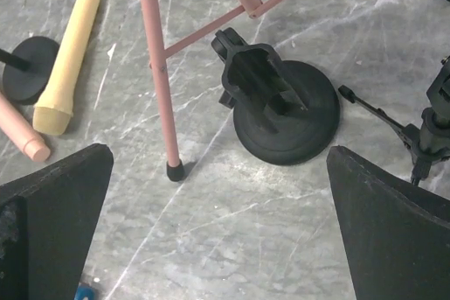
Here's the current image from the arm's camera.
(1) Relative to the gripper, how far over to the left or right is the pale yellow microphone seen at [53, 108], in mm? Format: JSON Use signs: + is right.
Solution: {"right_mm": -226}
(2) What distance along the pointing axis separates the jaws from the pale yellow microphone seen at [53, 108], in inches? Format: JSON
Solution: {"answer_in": 9.0}
